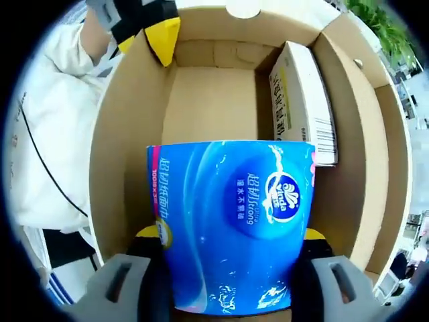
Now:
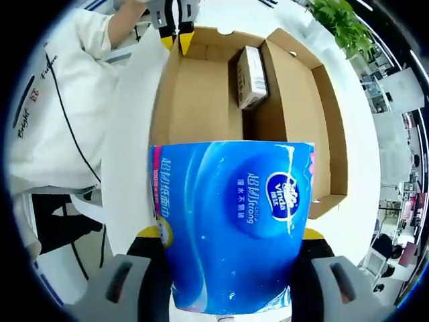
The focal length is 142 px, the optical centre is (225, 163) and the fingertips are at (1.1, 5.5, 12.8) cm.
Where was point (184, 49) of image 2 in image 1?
[162, 53]
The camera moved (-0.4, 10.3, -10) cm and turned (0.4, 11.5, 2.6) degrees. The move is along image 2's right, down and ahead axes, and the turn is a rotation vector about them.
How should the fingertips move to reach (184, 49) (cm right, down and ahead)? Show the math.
Same point in image 1: (162, 53)
Lens distortion: significant, but it mostly cancels in the depth
With the camera's turn undone = (162, 53) rotated by (-0.4, -11.5, -2.6) degrees = (119, 45)
Parallax in x = 119 - 184 = -65 px
Pixels from centre = 119 - 225 = -106 px
Depth = (focal length * move right - pixels from centre * move ahead) / parallax = (142 * (-0.4) - (-106) * (-10)) / (-65) = (-56.8 - 1060) / (-65) = -1116.8 / (-65) = 17.2 cm
Right of the camera ≈ -7.0 cm
Down from the camera ≈ -18.9 cm
From the fingertips = (right, down, depth) - fingertips = (-7.0, -18.9, 17.2) - (1.1, 5.5, 12.8) = (-8.1, -24.4, 4.4) cm
If I closed now, would that point be between the fingertips? no
